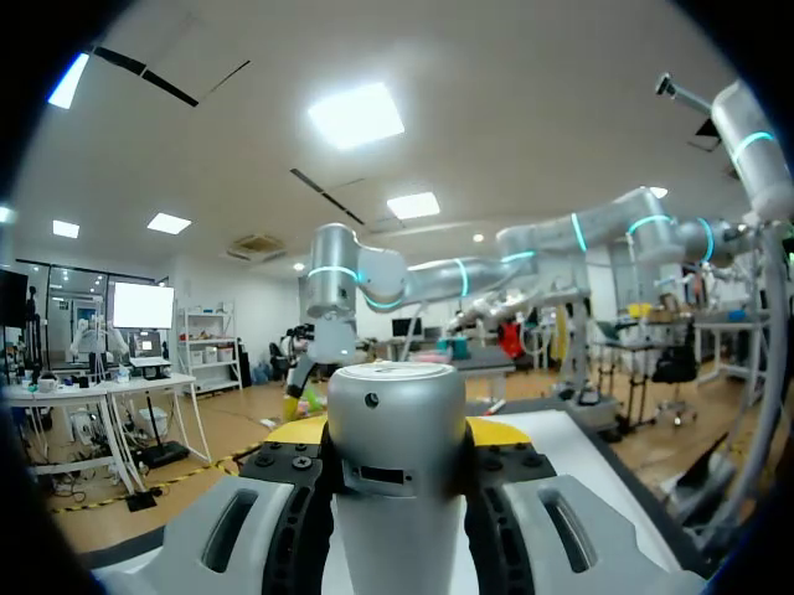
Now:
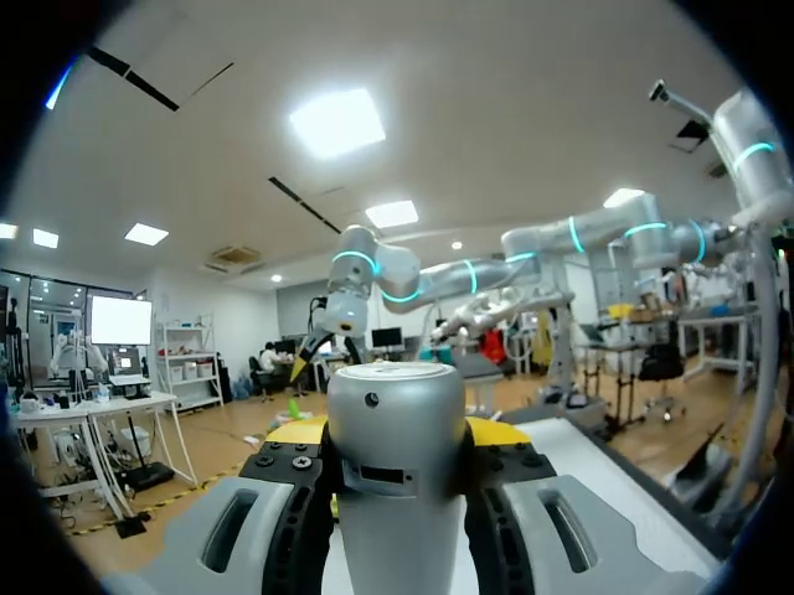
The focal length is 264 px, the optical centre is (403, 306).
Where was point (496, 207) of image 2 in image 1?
[517, 200]
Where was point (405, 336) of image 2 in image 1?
[425, 326]
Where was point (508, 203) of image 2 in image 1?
[528, 197]
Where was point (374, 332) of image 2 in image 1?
[394, 322]
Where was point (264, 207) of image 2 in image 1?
[286, 197]
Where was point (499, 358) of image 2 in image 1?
[516, 352]
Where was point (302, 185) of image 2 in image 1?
[323, 176]
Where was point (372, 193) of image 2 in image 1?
[393, 185]
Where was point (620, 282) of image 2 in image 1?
[640, 280]
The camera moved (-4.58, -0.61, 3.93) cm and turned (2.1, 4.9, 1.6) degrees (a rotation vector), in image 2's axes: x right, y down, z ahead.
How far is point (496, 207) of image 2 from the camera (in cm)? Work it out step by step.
Match in image 1: (517, 200)
Lens distortion: too large to triangulate
Depth: about 340.6 cm
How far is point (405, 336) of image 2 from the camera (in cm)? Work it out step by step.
Match in image 1: (425, 326)
Lens distortion: small
Without the rotation = (425, 326) rotated by (-2.1, -4.9, -1.6) degrees = (403, 335)
Disparity in x = 403 - 405 = -2 px, too small to triangulate
Depth: about 505.5 cm
